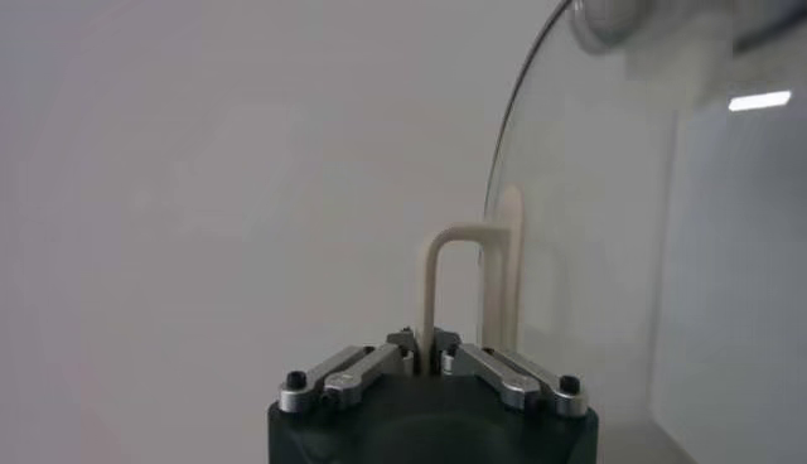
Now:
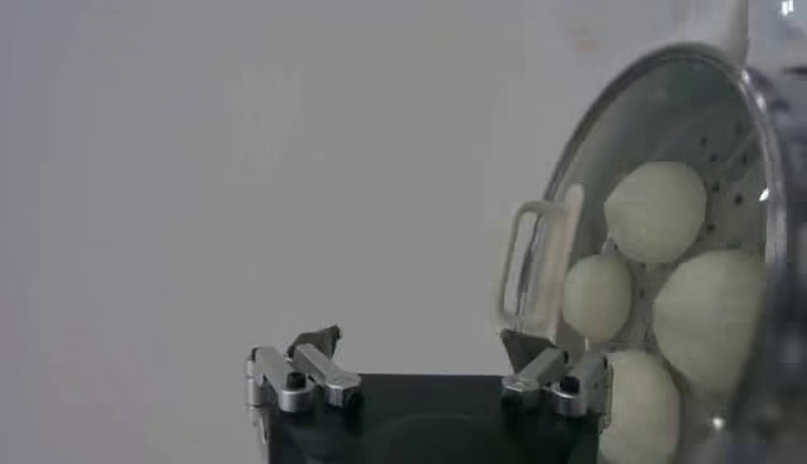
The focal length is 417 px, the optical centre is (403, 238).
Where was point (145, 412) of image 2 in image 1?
[203, 246]
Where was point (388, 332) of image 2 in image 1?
[424, 112]
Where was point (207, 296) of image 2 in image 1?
[231, 116]
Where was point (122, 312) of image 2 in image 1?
[154, 150]
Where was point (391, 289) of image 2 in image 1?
[418, 65]
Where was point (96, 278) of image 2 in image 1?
[119, 121]
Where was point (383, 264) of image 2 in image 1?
[405, 39]
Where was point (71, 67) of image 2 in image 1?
out of view
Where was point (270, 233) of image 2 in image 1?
[279, 33]
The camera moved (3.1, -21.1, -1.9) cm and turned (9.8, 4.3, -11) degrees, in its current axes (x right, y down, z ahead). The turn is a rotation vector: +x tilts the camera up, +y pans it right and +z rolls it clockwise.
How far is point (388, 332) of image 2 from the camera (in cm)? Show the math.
In image 1: (424, 112)
Lens distortion: small
Without the rotation = (424, 112) rotated by (-9.8, -4.3, 11) degrees = (409, 190)
Disparity in y = 190 - 332 = -142 px
Pixels from centre = 190 - 238 = -48 px
Depth = (focal length × move down - pixels from centre × move ahead) / disparity = (417 × (-21.1) - (-48) × (-1.9)) / (-142) = (-8798.7 - 91.2) / (-142) = -8889.9 / (-142) = 62.6 cm
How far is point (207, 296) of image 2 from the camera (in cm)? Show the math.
In image 1: (231, 116)
Lens distortion: small
Without the rotation = (231, 116) rotated by (-9.8, -4.3, 11) degrees = (221, 155)
Disparity in y = 155 - 296 = -141 px
Pixels from centre = 155 - 238 = -83 px
Depth = (focal length × move down - pixels from centre × move ahead) / disparity = (417 × (-21.1) - (-83) × (-1.9)) / (-141) = (-8798.7 - 157.7) / (-141) = -8956.4 / (-141) = 63.5 cm
